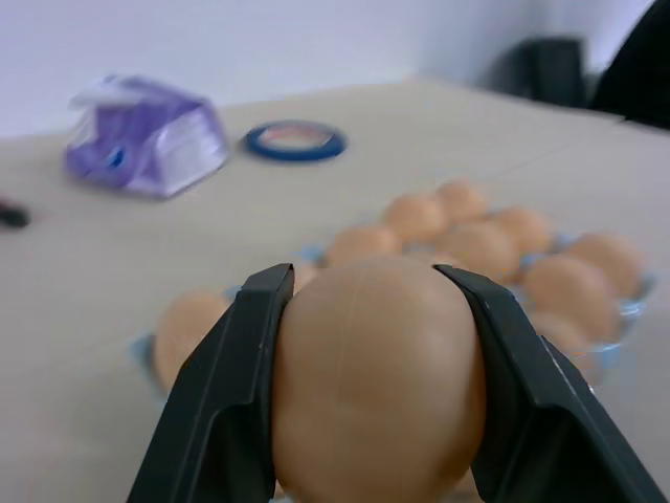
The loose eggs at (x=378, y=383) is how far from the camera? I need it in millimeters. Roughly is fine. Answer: 62 mm.
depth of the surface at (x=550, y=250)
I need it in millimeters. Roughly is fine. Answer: 231 mm.
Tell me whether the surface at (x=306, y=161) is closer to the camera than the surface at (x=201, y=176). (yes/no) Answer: No.
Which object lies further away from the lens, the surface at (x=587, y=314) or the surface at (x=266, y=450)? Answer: The surface at (x=587, y=314).
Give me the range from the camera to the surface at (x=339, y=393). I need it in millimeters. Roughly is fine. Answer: 63 mm.
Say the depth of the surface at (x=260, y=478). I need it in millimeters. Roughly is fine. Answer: 63 mm.
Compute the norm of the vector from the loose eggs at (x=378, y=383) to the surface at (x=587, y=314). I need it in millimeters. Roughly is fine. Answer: 162 mm.
